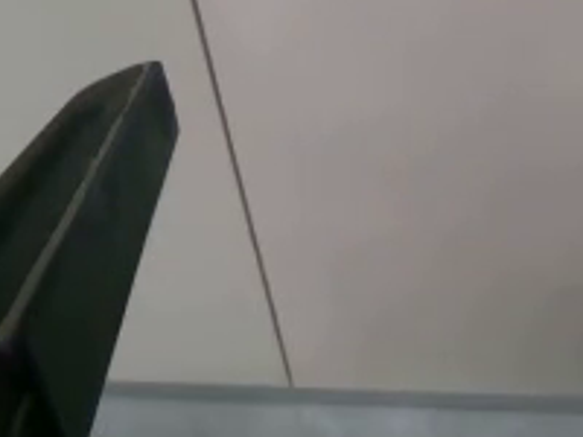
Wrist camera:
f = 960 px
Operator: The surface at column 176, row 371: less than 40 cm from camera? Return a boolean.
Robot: False
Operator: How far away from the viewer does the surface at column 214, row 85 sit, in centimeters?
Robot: Looks like 49.2 cm.
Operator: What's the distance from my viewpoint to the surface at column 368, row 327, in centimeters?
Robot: Approximately 64.2 cm.
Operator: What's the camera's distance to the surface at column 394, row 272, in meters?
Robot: About 0.589 m.
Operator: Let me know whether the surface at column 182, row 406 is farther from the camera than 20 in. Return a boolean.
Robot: True
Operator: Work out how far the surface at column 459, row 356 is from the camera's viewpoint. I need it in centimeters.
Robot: Its depth is about 65.3 cm.
